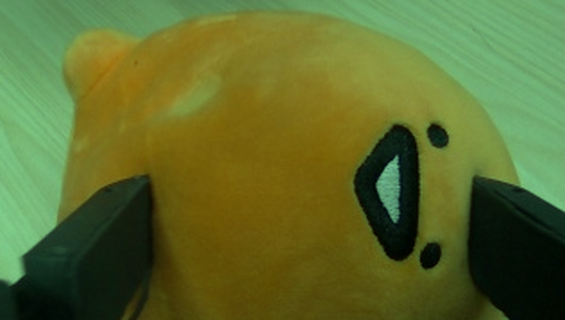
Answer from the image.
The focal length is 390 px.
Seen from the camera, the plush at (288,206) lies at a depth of 8 centimetres.
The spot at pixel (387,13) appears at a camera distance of 24 centimetres.
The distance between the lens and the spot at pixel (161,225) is 9 centimetres.
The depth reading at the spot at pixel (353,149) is 8 centimetres.
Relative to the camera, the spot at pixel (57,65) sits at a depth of 21 centimetres.
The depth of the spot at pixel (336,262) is 8 centimetres.
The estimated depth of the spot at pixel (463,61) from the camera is 23 centimetres.
